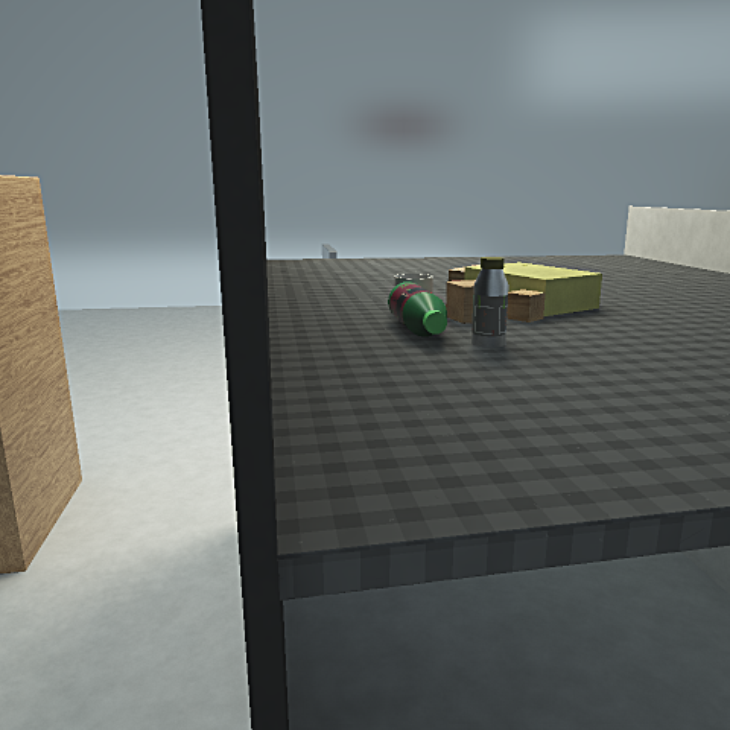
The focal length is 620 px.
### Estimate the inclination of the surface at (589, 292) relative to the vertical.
around 0°

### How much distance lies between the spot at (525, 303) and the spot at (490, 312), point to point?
around 7 in

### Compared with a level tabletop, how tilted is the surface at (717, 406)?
around 0°

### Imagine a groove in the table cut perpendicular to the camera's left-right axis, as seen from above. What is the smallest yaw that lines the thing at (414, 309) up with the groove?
around 9°

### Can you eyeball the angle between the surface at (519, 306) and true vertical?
around 0°

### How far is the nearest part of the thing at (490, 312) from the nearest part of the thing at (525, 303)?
around 6 in

